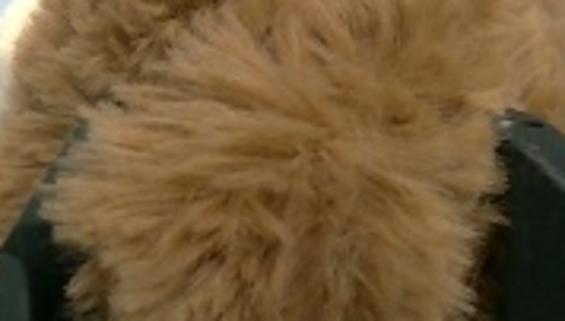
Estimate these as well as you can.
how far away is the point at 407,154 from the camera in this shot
8.4 cm

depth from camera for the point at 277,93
8.2 cm

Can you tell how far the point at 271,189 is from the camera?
7.8 cm

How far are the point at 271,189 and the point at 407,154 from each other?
1.8 cm

